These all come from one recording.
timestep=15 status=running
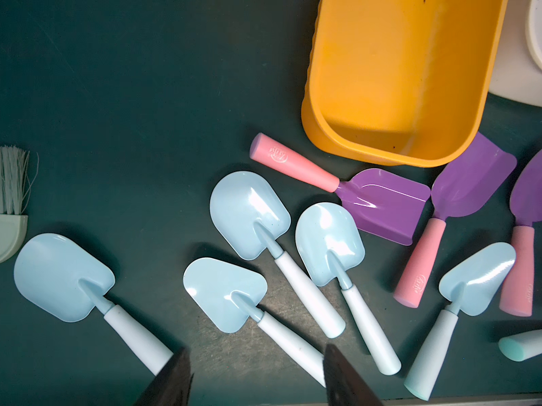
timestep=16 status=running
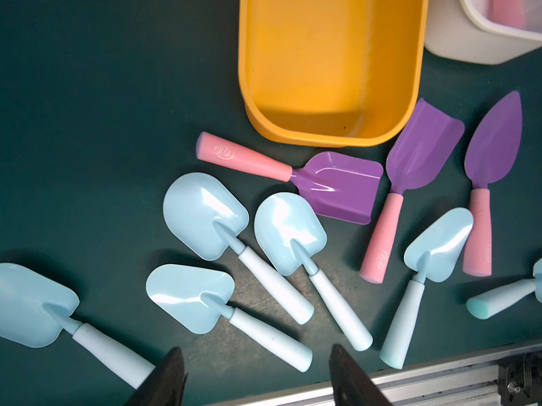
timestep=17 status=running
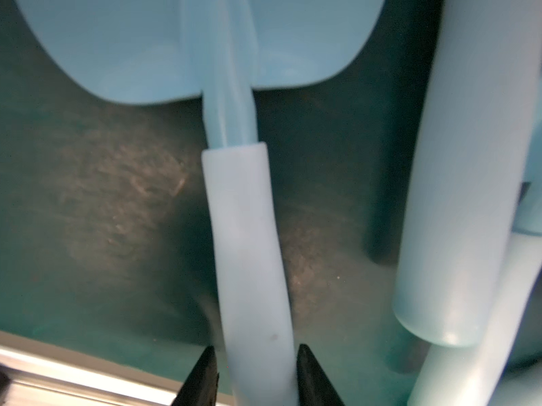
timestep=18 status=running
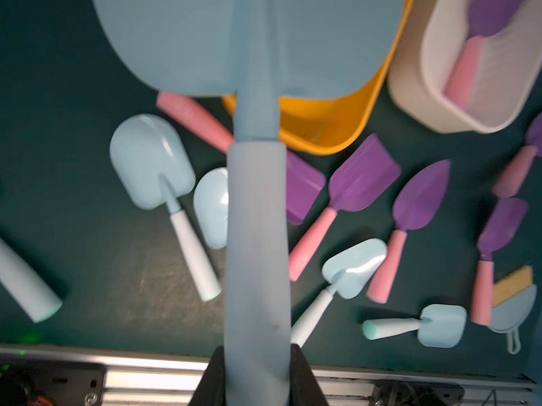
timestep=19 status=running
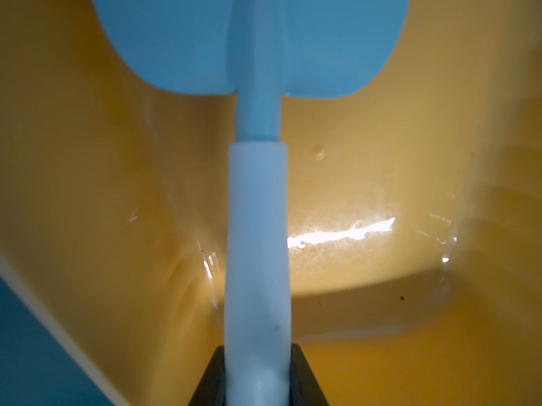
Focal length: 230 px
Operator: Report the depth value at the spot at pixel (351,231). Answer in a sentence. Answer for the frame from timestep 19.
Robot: Relative to the camera, the spot at pixel (351,231) sits at a depth of 4.7 inches.
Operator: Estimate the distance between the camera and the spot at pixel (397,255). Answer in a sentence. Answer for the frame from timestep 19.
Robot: The estimated depth of the spot at pixel (397,255) from the camera is 4.9 inches.
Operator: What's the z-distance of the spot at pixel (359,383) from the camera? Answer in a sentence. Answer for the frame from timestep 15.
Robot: Measured from the camera, the spot at pixel (359,383) is 2.7 inches away.
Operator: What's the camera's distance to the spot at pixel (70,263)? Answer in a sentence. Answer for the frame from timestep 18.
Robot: From where the picture was taken, the spot at pixel (70,263) is about 9.5 inches away.
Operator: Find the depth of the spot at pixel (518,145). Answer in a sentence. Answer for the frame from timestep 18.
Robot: By my estimate, the spot at pixel (518,145) is 15.7 inches from the camera.
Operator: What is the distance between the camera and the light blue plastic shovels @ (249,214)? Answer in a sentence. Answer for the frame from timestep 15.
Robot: The range from the camera to the light blue plastic shovels @ (249,214) is 9.6 inches.
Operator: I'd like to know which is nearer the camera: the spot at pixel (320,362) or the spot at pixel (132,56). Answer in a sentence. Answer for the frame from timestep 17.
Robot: Of the spot at pixel (320,362) and the spot at pixel (132,56), the shallower in depth is the spot at pixel (132,56).
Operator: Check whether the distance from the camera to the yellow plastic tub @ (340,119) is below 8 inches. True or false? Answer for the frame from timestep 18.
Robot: False
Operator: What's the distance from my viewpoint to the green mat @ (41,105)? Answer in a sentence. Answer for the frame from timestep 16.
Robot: The scene depth at the green mat @ (41,105) is 8.4 inches.
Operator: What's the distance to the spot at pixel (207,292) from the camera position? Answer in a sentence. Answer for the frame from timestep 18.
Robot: The range from the camera to the spot at pixel (207,292) is 10.2 inches.
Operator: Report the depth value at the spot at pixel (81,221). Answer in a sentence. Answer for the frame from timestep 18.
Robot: The spot at pixel (81,221) lies at roughly 9.4 inches from the camera.
